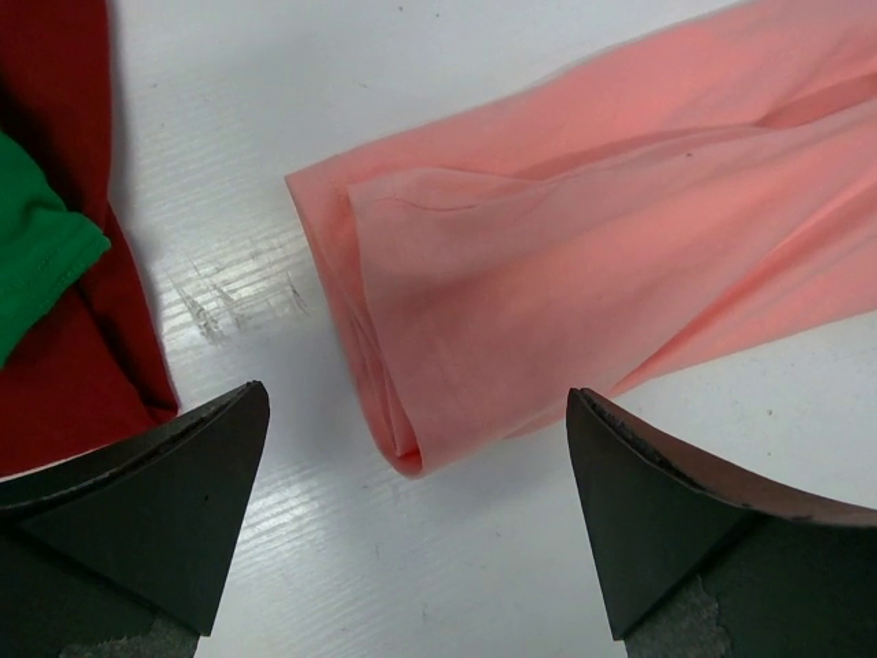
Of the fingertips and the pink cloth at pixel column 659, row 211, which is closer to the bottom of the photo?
the fingertips
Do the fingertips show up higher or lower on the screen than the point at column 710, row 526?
higher
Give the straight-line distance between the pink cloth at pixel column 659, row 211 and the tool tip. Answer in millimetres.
approximately 158 millimetres
